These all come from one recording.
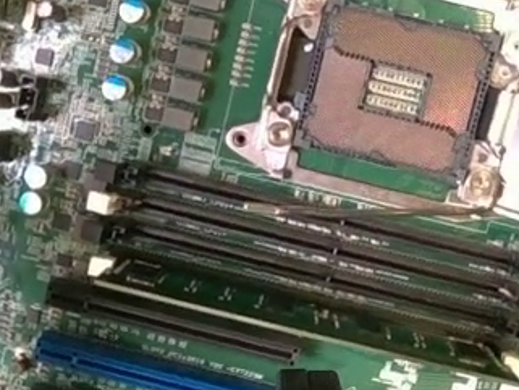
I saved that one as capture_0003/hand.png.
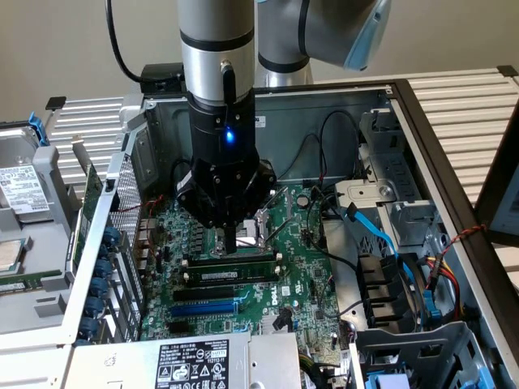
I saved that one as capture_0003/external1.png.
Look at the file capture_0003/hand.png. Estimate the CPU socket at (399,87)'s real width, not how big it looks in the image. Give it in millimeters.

58 millimeters.

